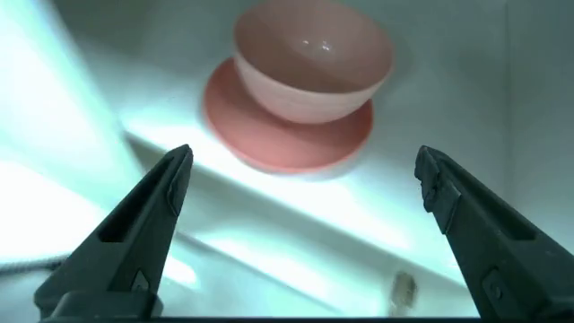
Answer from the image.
Say the depth of the spot at pixel (x=359, y=30).
A) 0.267 metres
B) 0.152 metres
=> A
How far would I have to move to get from the spot at pixel (x=366, y=112) to the spot at pixel (x=522, y=141) in a straight line?
A) 0.078 metres
B) 0.154 metres
=> B
How far away from the viewer does the spot at pixel (x=515, y=118) sit?
A) 0.137 metres
B) 0.065 metres
C) 0.605 metres
D) 0.287 metres
=> D
what is distance of the spot at pixel (x=366, y=112) to the camera
A) 0.546 metres
B) 0.800 metres
C) 0.254 metres
D) 0.372 metres
=> C
I'd like the distance from the camera to the spot at pixel (x=478, y=113).
A) 0.850 metres
B) 0.495 metres
C) 0.288 metres
=> C
Is it the spot at pixel (x=421, y=230) or the spot at pixel (x=522, y=141) that's farther from the camera?
A) the spot at pixel (x=522, y=141)
B) the spot at pixel (x=421, y=230)
=> A
How far does the spot at pixel (x=240, y=132) lie from the point of view of this shot?
A) 0.463 metres
B) 0.250 metres
=> B
